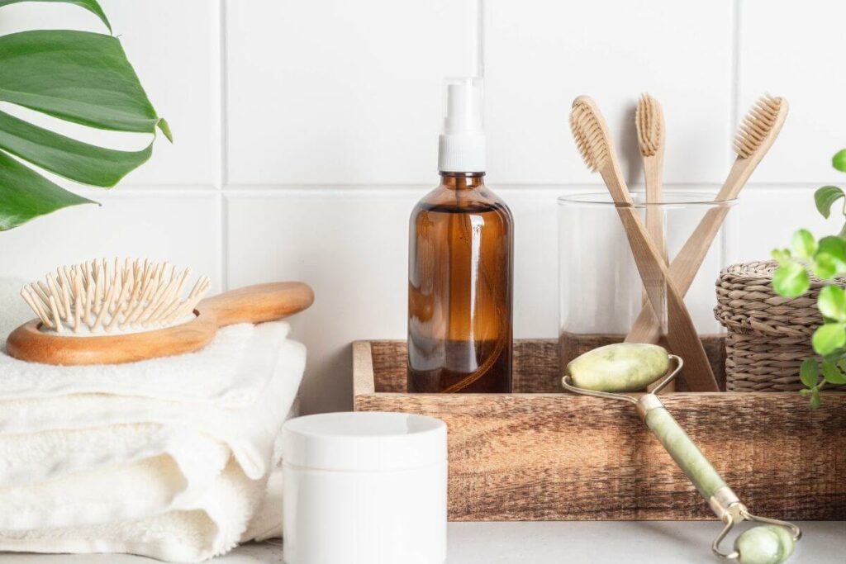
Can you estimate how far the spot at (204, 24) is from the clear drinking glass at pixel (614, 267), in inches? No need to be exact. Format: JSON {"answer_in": 12}
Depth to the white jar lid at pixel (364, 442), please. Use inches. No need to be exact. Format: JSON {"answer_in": 26}
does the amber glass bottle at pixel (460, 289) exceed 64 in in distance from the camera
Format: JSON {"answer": false}
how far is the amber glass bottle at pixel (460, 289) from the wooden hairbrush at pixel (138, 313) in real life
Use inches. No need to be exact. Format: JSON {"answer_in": 7}
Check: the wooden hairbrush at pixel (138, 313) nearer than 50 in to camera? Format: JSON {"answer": true}
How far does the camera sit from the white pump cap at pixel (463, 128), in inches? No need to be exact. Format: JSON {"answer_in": 31}
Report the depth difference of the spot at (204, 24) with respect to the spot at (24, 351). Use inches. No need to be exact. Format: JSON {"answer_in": 6}
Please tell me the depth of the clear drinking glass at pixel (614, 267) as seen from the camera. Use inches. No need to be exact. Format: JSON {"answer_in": 32}
